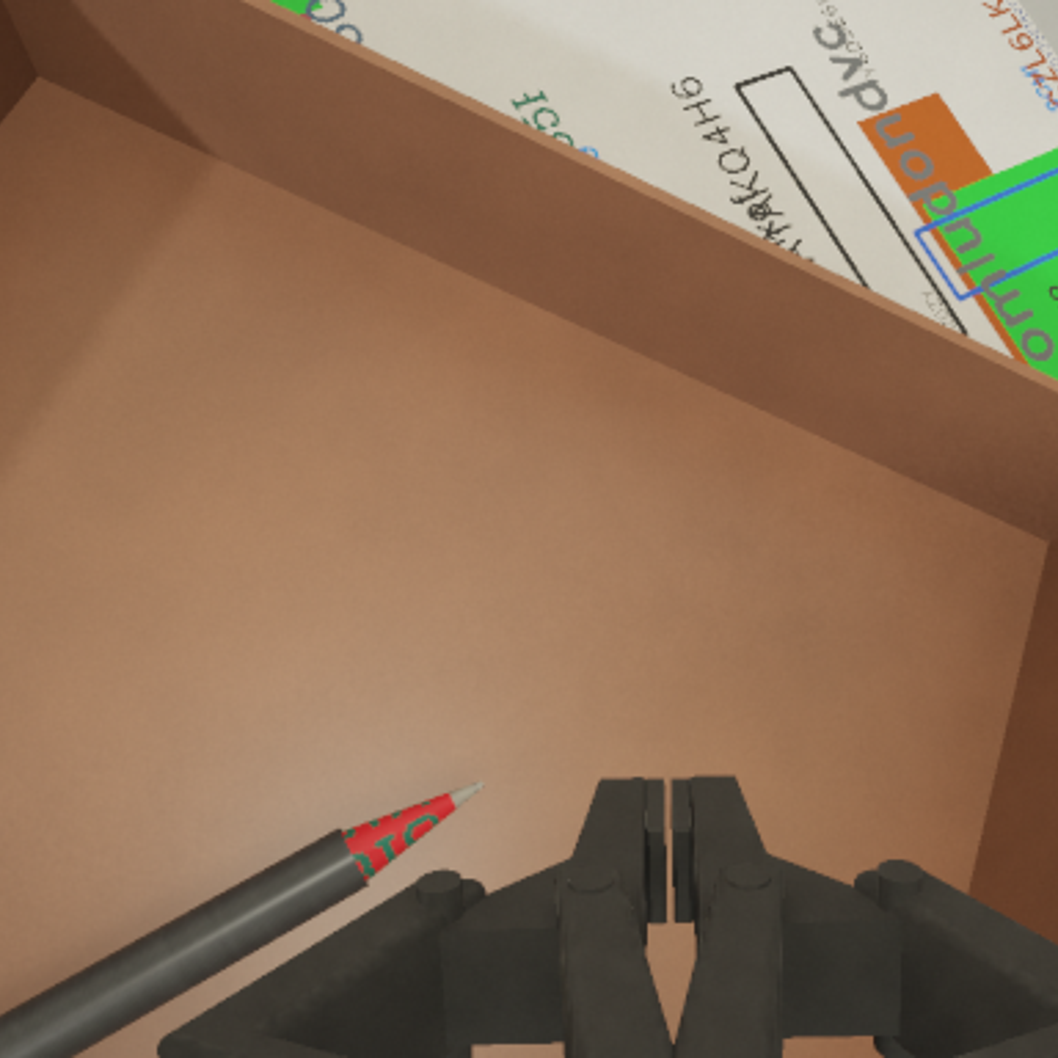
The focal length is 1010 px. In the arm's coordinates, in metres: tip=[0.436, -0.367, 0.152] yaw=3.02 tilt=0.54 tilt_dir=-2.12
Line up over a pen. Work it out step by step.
Pen: at (205, 938)
Where the gripper would land: (595, 830)
Error right in the image ≈ -0.063 m
Error up in the image ≈ -0.015 m
Image right, in the arm's axes = (cos(yaw), sin(yaw)) = (cos(3.02), sin(3.02)) = (-0.993, 0.121)
Image up, in the arm's axes = (-sin(yaw), cos(yaw)) = (-0.121, -0.993)
Move = error right × image right + error up × image up = -0.063 × (-0.993, 0.121) + (-0.015) × (-0.121, -0.993) = (0.064, 0.007) m
Goal = tip + move = (0.436, -0.367) + (0.064, 0.007) = (0.500, -0.360) m
Length of the move = √(0.064² + 0.007²) = 0.064 m
Lined up before moving (within 0.02 m)? 0.064 ≥ 0.02, so no
